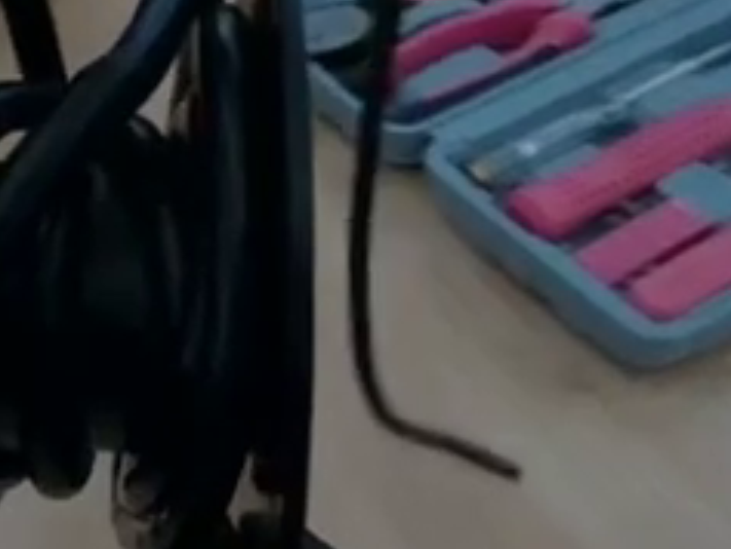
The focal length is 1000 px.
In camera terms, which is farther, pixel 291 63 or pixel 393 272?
pixel 393 272

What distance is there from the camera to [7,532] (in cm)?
30.6

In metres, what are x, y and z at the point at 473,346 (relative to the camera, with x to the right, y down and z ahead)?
(0.036, 0.026, 0.364)

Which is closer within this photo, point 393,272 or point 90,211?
point 90,211

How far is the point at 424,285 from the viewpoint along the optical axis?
385 millimetres

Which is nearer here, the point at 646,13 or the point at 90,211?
the point at 90,211

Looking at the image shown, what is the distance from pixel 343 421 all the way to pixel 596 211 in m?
0.122

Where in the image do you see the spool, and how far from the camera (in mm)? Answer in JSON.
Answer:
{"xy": [38, 291], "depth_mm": 95}

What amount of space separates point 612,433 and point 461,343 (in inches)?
2.30

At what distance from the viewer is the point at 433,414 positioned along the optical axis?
343mm

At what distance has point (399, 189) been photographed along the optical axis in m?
0.423

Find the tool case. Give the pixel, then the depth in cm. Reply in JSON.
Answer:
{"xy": [701, 121], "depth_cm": 41.8}

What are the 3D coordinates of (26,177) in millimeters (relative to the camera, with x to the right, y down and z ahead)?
(-33, -10, 94)

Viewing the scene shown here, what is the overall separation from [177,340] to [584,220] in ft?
1.014

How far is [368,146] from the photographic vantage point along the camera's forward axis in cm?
42.3

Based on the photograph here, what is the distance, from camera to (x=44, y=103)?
0.102m

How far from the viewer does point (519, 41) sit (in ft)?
1.540

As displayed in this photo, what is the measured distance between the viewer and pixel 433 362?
0.358 m

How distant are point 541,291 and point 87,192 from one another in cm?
28.6
